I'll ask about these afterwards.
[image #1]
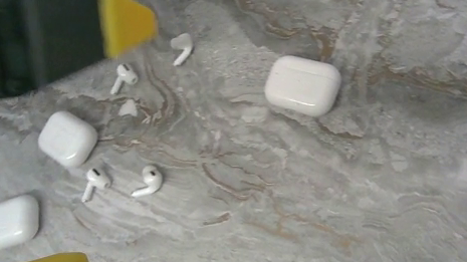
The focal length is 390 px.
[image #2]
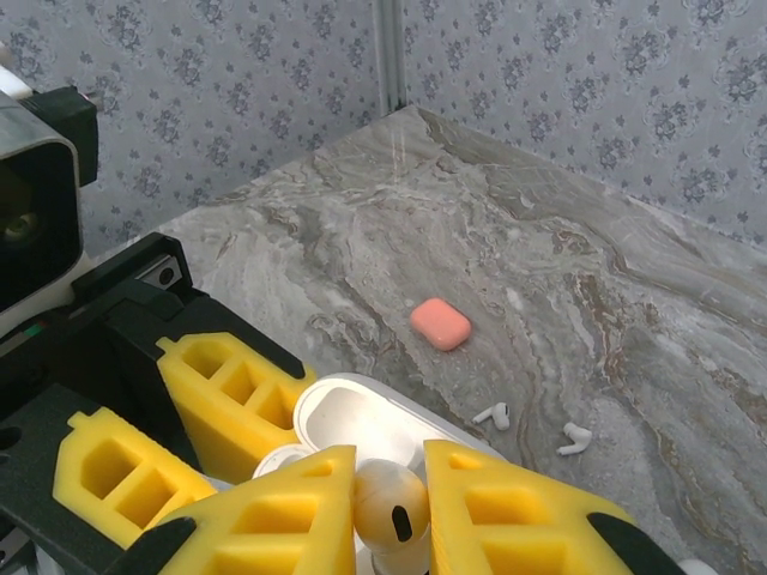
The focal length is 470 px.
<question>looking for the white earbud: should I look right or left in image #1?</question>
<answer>Left</answer>
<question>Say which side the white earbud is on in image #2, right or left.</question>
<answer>Right</answer>
